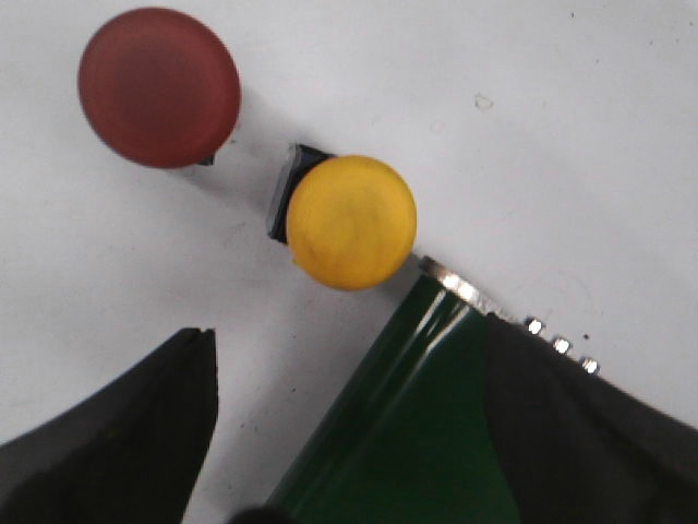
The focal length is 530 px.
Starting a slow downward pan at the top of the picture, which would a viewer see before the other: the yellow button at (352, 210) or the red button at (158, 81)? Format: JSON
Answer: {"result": "the red button"}
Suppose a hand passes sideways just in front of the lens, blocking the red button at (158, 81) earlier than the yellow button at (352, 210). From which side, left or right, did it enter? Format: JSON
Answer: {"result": "left"}
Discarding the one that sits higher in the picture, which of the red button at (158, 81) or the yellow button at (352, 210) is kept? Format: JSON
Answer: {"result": "the yellow button"}
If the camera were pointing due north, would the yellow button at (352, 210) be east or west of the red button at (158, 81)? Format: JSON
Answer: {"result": "east"}
